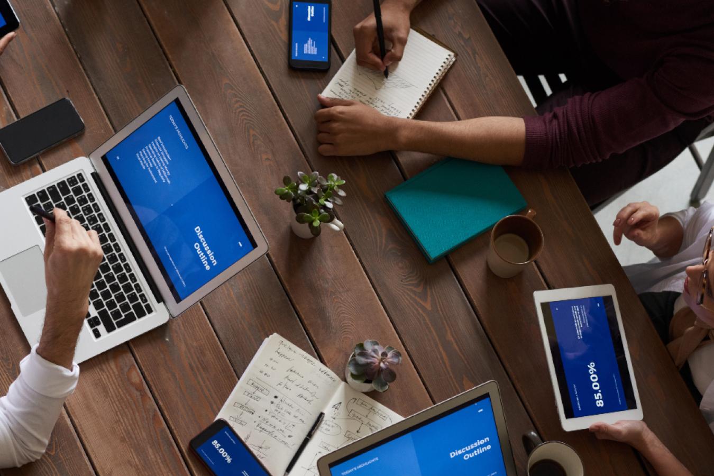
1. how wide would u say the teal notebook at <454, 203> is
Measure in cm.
14.1
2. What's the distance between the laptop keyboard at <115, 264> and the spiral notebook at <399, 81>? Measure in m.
0.573
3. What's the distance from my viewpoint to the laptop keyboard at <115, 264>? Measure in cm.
150.6
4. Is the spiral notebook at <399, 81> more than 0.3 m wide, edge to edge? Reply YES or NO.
NO.
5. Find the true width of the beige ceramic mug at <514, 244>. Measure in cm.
8.6
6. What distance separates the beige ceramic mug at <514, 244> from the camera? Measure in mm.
1604
